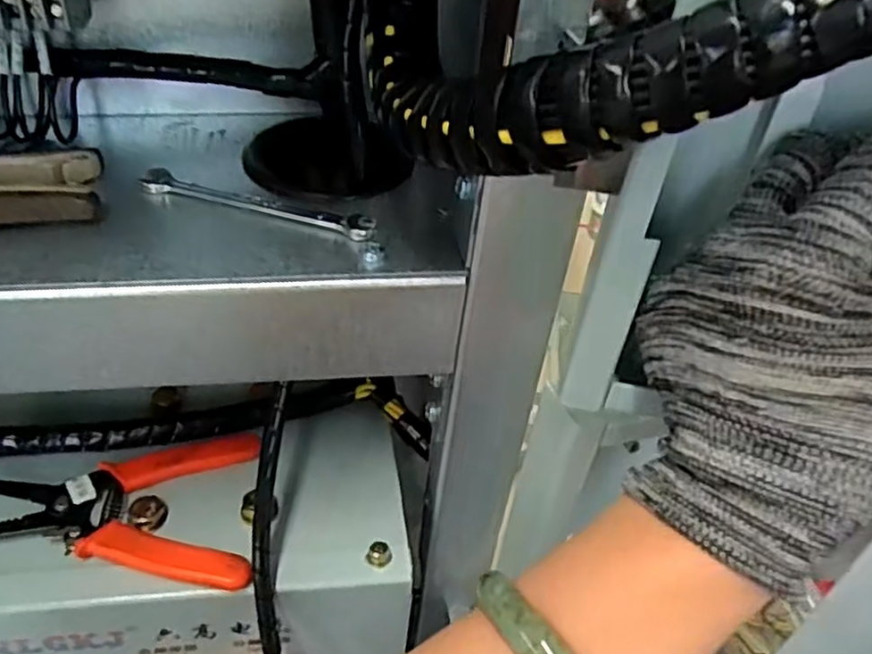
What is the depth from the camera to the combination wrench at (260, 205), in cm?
30.9
